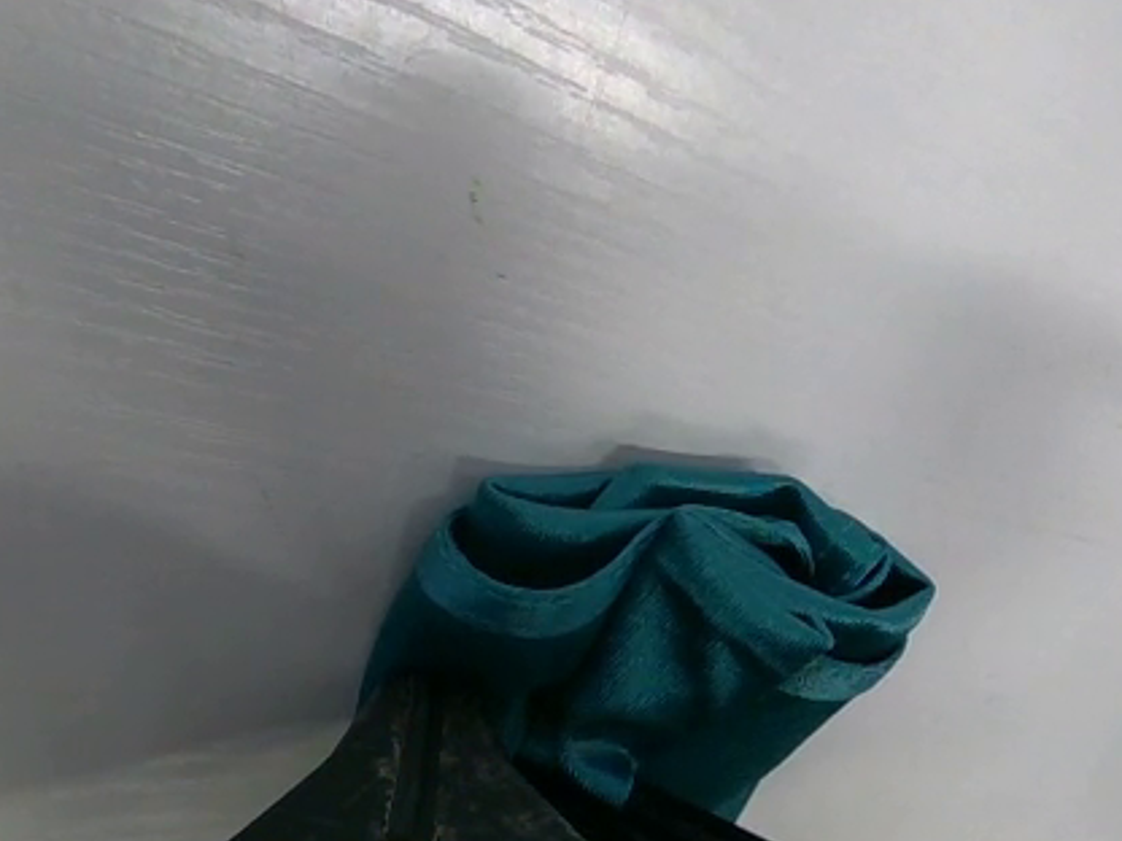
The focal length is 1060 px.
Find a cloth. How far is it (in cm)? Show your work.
Location: (662, 624)
Endpoints: (441, 529), (845, 702)
Size in pixels = √((845 − 441)² + (702 − 529)²) = 439 px
Physical size ≈ 6.3 cm
Distance from the camera = focal length × physical size ÷ size in pixels = 1060 × 6.3 ÷ 439 = 15.2 cm
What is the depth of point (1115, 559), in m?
0.24
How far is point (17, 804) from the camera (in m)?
0.13
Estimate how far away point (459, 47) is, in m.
0.11
